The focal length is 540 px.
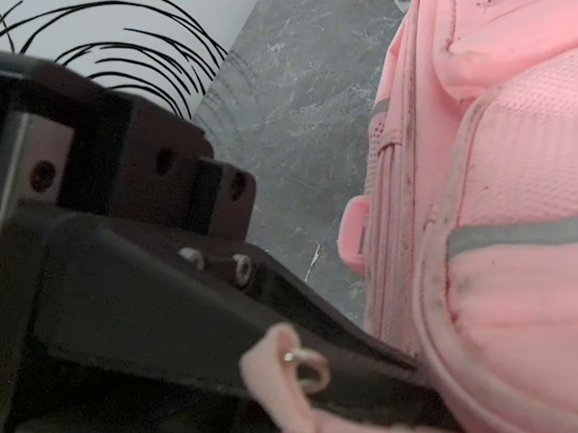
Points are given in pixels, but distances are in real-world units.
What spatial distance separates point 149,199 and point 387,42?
32.7cm

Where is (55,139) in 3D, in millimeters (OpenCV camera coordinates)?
(-42, -14, 116)

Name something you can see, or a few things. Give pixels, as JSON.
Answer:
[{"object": "small metal ring", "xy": [303, 368]}]

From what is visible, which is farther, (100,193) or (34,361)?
(100,193)

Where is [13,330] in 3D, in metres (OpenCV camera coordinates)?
(-0.042, 0.017, 0.099)

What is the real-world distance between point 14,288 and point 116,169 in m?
0.034

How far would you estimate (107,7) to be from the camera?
2.189 ft

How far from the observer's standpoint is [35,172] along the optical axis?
0.115 m

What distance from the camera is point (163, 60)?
2.307 ft

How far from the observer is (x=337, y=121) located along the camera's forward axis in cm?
42.7

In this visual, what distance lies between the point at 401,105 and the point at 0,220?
157mm

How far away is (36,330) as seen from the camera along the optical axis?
0.098 meters

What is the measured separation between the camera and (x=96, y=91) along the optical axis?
0.400 ft

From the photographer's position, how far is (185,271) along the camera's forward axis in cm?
9.7

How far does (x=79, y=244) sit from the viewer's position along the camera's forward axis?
3.85 inches

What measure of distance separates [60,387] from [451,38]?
0.568 ft
